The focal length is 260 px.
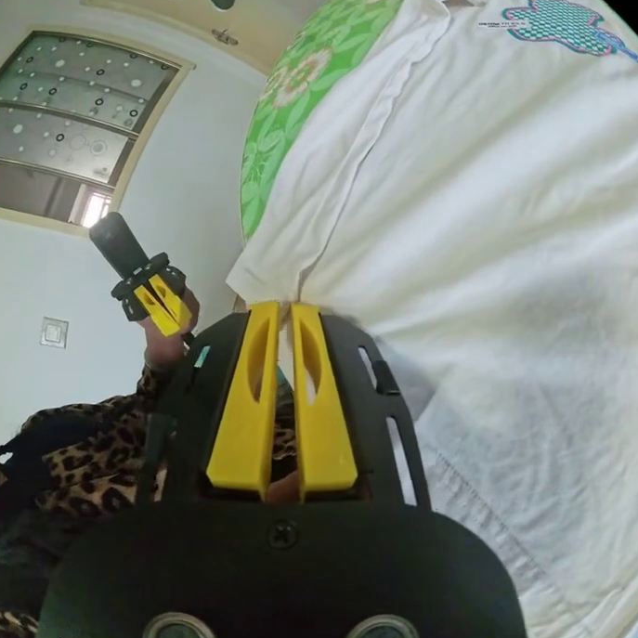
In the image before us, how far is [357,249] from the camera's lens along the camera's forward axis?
0.478ft

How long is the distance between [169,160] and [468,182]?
5.067 feet

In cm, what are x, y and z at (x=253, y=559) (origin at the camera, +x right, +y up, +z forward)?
(-1.1, -4.6, 3.5)

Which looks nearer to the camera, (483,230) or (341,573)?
(341,573)

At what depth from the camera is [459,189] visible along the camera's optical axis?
109mm

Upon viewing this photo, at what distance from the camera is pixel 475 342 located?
0.096 meters

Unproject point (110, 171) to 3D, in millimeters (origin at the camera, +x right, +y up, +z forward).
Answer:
(-1053, 812, 974)

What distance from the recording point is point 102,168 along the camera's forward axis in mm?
944

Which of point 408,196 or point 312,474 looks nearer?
point 312,474

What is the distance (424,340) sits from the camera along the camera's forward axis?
0.368 ft

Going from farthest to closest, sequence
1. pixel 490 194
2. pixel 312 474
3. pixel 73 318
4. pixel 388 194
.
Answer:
pixel 73 318 > pixel 388 194 > pixel 490 194 > pixel 312 474

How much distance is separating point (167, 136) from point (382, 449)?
1673mm

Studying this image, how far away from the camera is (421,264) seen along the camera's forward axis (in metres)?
0.118

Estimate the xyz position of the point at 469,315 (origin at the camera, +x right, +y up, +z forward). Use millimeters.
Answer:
(62, 3, 100)

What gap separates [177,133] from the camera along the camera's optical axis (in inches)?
43.60

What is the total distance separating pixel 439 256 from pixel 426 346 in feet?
0.135

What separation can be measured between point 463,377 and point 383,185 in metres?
0.113

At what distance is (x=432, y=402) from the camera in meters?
0.103

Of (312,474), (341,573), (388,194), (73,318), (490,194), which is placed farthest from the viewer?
(73,318)

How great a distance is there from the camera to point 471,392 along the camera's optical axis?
0.305 feet

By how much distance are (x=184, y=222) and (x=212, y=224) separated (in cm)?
15.4

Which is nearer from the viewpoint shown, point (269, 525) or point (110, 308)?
point (269, 525)

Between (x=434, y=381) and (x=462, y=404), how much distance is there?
0.016 m
